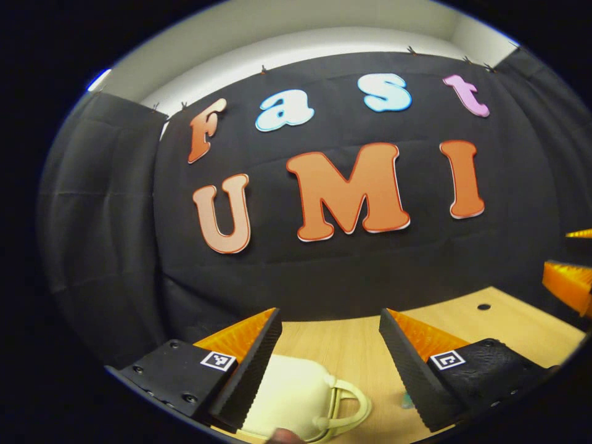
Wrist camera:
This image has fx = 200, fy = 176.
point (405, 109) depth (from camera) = 0.49 metres.
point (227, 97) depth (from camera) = 0.71 metres.
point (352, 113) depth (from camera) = 0.56 metres.
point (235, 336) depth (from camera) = 0.10 metres.
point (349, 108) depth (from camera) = 0.56 metres.
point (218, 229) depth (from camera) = 0.78 metres.
